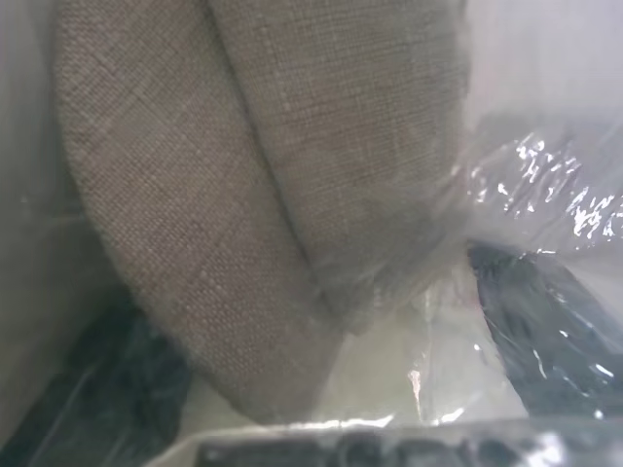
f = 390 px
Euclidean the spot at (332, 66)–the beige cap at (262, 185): 2cm.
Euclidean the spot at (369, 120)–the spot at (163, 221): 4cm.
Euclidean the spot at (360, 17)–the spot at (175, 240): 5cm.
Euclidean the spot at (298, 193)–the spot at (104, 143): 3cm.
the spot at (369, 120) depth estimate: 7cm.
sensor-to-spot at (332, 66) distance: 6cm.
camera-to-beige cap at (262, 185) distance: 7cm.
